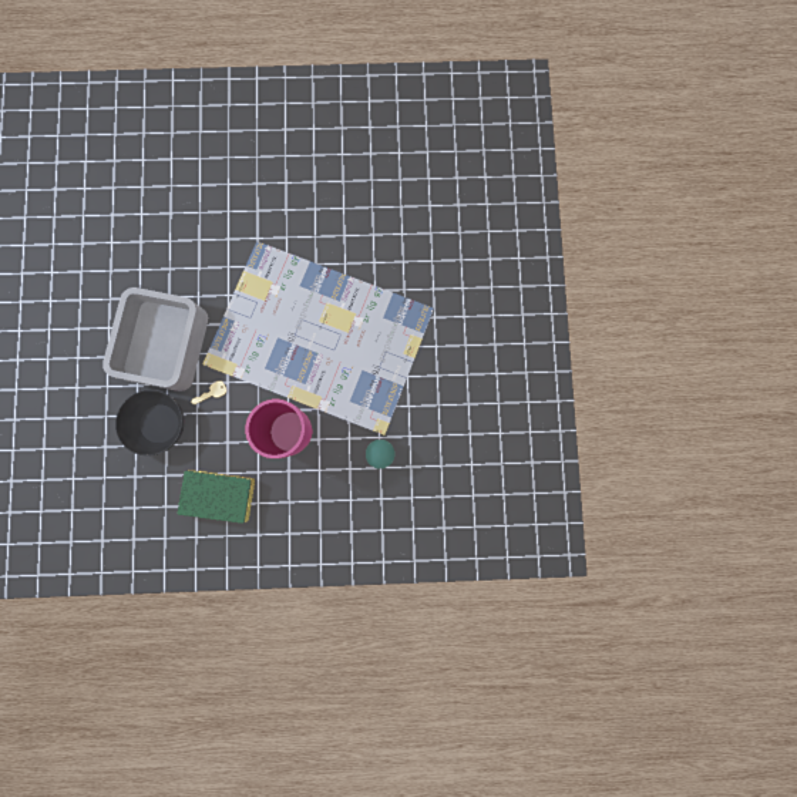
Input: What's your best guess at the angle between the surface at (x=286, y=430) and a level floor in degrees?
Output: 0
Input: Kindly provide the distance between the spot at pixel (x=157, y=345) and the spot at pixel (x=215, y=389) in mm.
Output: 111
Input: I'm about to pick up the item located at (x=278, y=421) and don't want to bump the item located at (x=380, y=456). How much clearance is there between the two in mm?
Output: 82
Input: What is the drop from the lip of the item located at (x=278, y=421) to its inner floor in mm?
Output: 95
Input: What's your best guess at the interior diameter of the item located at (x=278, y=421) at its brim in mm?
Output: 69
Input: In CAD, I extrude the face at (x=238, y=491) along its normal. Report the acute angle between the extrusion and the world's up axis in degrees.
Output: 0
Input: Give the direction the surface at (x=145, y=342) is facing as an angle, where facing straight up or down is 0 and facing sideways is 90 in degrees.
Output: 0
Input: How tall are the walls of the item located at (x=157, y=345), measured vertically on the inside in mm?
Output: 40
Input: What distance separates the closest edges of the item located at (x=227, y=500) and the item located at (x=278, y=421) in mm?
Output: 52
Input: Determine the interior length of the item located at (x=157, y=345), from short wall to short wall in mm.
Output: 115
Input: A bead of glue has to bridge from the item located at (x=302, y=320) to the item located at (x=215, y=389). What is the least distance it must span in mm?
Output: 14
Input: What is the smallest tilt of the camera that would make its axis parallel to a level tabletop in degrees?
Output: 84
